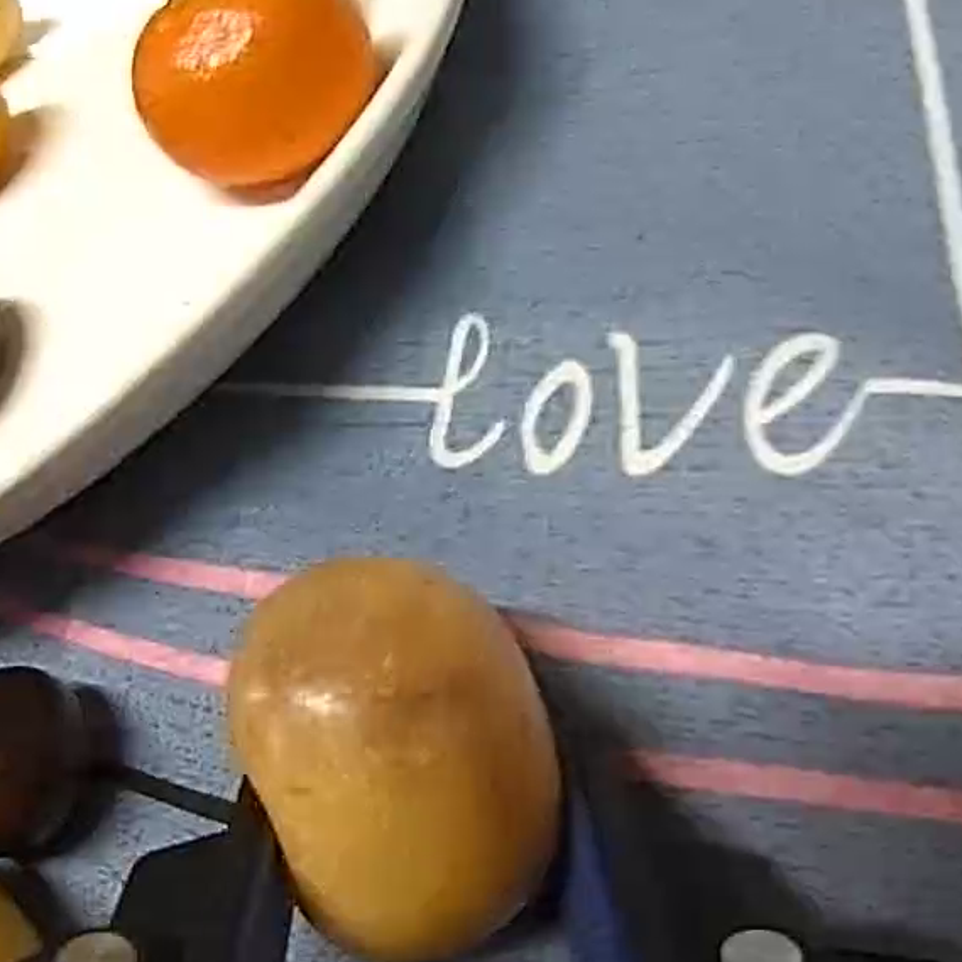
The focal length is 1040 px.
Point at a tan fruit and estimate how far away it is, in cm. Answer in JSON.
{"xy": [398, 758], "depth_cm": 9.7}
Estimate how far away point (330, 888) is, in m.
0.099
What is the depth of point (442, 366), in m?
0.165
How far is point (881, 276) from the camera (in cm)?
13.9
